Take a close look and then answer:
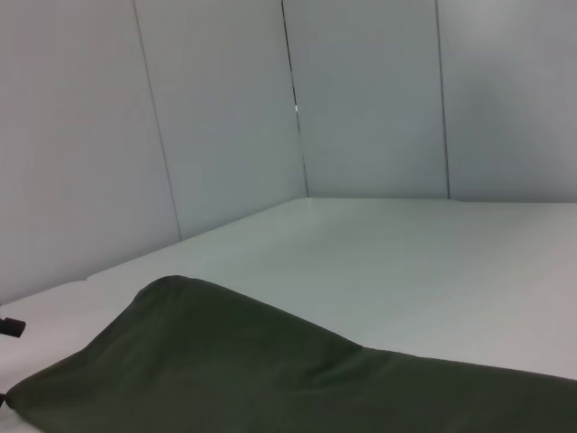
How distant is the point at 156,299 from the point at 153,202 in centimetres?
48.2

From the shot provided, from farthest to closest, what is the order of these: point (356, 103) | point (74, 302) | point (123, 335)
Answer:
point (356, 103) → point (74, 302) → point (123, 335)

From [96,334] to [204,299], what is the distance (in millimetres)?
161

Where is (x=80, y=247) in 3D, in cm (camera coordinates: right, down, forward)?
(-37.6, 5.2, 97.2)

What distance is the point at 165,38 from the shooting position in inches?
42.06

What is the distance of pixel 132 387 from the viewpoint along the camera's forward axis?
1.695 feet

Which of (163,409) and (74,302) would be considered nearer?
(163,409)

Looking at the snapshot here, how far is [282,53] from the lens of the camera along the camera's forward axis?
1.296 metres

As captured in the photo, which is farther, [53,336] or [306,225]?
[306,225]

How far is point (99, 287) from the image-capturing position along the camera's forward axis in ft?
2.873

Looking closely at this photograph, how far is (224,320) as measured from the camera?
62.0 centimetres

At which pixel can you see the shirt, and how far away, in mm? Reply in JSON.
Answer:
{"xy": [271, 380], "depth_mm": 494}

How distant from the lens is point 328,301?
0.659 meters

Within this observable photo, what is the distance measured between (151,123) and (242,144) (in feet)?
0.761

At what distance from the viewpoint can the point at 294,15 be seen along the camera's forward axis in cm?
126.1

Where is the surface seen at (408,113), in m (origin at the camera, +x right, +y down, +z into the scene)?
(0.233, -0.213, 1.109)

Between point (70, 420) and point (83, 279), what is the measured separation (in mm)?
536

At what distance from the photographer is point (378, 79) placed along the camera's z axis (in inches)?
44.91
